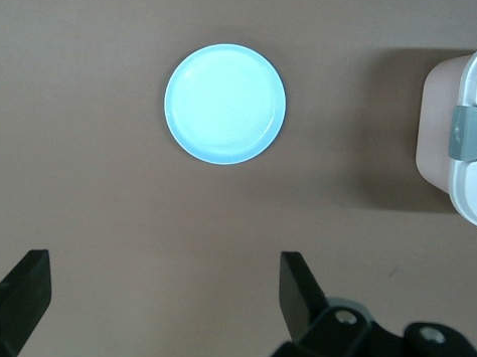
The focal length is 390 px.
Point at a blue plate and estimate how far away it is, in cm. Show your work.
Position in the image: (224, 99)
Endpoints: (165, 104), (285, 104)
Apparent size = 285 − 165 = 120 px
True size ≈ 18.4 cm
Depth = focal length × true size / apparent size = 390 × 18.4 / 120 = 59.8 cm
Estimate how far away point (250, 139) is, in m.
0.615
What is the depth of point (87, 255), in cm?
65.7
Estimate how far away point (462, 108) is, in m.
0.456
